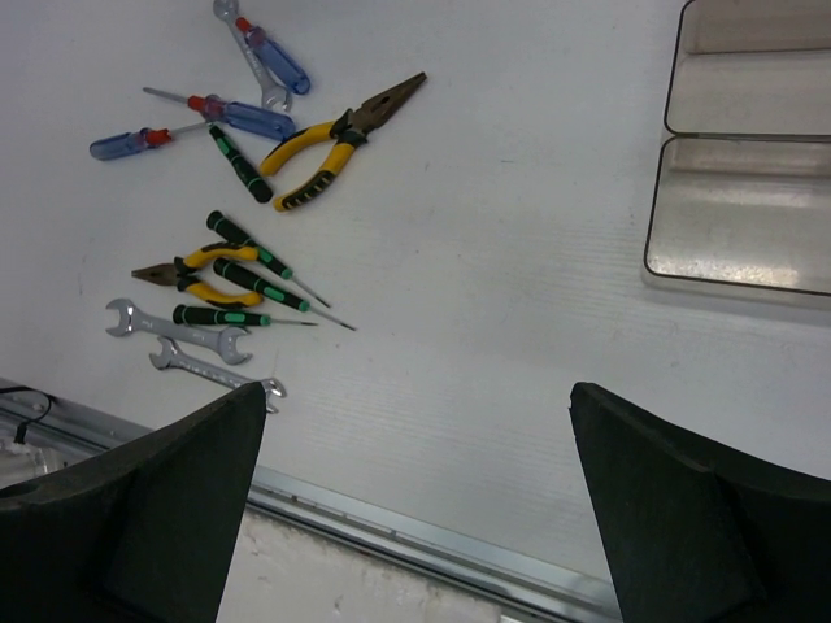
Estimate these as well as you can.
The silver wrench at 273,90: nearer than 200 millimeters to the end effector's fingertips? (yes/no)
no

Left or right: where is the blue-handled screwdriver at 275,126 relative to the jaws?
left

What's the sideways correction so the jaws line up with the pliers at 351,130?
left 52 millimeters

Report the distance the blue-handled screwdriver at 275,126 lies ahead of the fingertips along the gripper's heading.
328 millimeters

After going 570 millimeters forward, am I still short of the pliers at 351,130? (yes/no)
no

